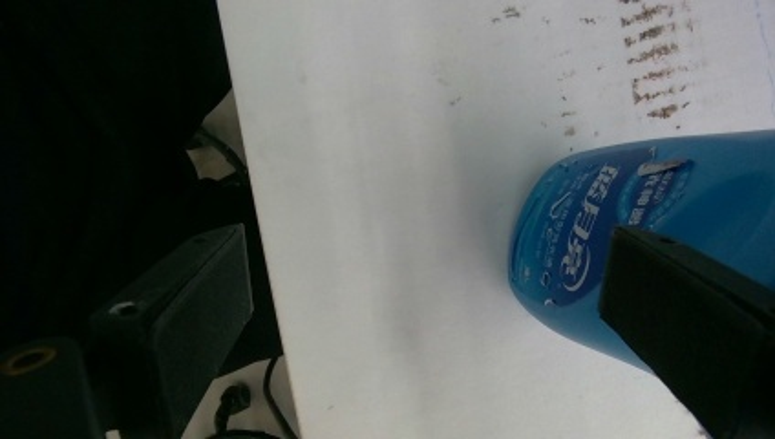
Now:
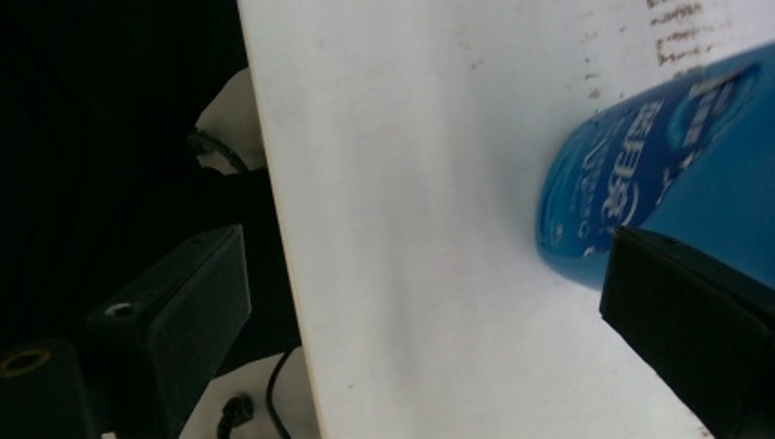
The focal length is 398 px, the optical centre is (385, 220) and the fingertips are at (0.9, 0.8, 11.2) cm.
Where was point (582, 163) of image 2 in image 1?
[548, 211]
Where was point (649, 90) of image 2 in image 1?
[613, 147]
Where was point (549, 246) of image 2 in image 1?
[518, 283]
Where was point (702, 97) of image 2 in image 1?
[648, 178]
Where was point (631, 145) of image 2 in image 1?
[589, 207]
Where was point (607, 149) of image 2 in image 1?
[570, 203]
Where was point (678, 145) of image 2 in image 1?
[624, 222]
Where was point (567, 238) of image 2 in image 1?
[533, 282]
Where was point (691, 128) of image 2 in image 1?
[636, 209]
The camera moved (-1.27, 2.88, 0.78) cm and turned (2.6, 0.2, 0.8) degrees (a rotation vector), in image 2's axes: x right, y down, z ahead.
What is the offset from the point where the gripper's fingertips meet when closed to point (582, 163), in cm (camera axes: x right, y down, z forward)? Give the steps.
Match in image 1: (548, 211)
Lens distortion: small
With the camera's turn undone = (548, 211) rotated by (-2.6, -0.2, -0.8) degrees = (546, 227)
Parallax in y = 227 - 163 = 64 px
Pixels from centre = 227 - 220 = 7 px
Depth = (focal length · move down - pixels from centre · move ahead) / parallax = (398 · 2.88 - 7 · 0.78) / 64 = (1146.24 - 5.46) / 64 = 1140.78 / 64 = 17.8 cm
Right of the camera = (x - centre x) · depth / focal length = (582 - 385) · 17.8 / 398 = 8.8 cm
Down from the camera = (y - centre y) · depth / focal length = (163 - 220) · 17.8 / 398 = -2.5 cm
From the fingertips = (right, down, depth) - fingertips = (8.8, -2.5, 17.8) - (0.9, 0.8, 11.2) = (7.9, -3.3, 6.6) cm
If I closed now, would that point be between the fingertips? no
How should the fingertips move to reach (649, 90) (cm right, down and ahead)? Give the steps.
Match in image 1: (613, 147)
Lens distortion: small
With the camera's turn undone = (613, 147) rotated by (-2.6, -0.2, -0.8) degrees = (609, 163)
Parallax in y = 163 - 90 = 73 px
Pixels from centre = 163 - 220 = -57 px
Depth = (focal length · move down - pixels from centre · move ahead) / parallax = (398 · 2.88 - (-57) · 0.78) / 73 = (1146.24 - (-44.46)) / 73 = 1190.7 / 73 = 16.3 cm
Right of the camera = (x - centre x) · depth / focal length = (649 - 385) · 16.3 / 398 = 10.8 cm
Down from the camera = (y - centre y) · depth / focal length = (90 - 220) · 16.3 / 398 = -5.3 cm
From the fingertips = (right, down, depth) - fingertips = (10.8, -5.3, 16.3) - (0.9, 0.8, 11.2) = (9.9, -6.1, 5.1) cm
If I closed now, would that point be between the fingertips? no
